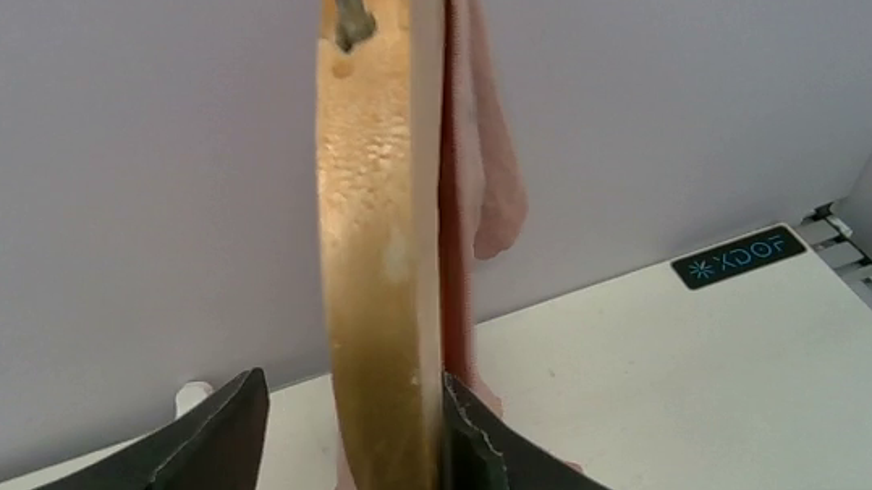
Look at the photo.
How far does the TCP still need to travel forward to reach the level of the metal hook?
about 0.4 inches
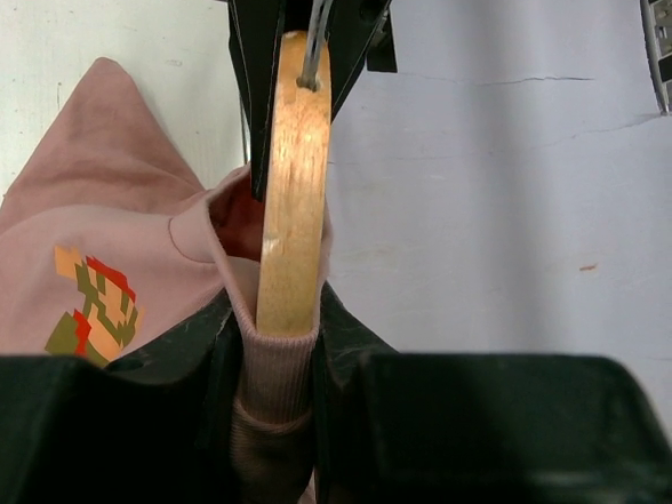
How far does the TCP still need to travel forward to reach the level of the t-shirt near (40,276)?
about 3.7 inches
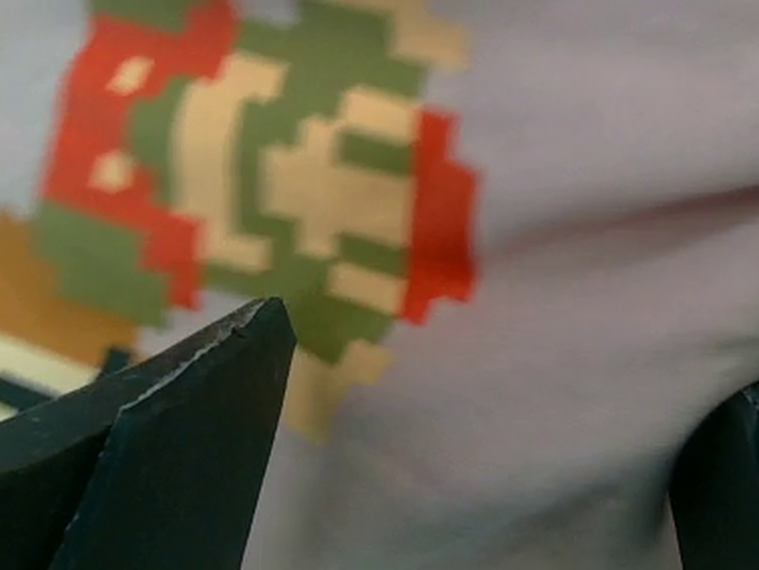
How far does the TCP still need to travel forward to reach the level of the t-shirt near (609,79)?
about 0.5 inches
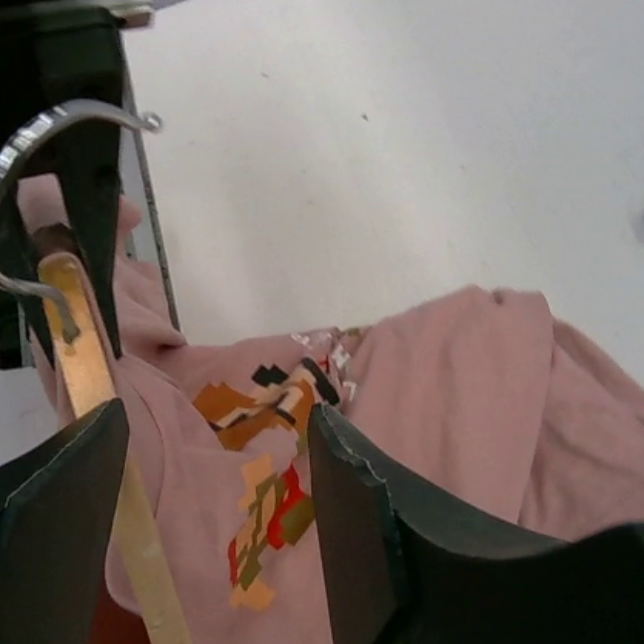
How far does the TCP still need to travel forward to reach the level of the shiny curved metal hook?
about 2.7 inches
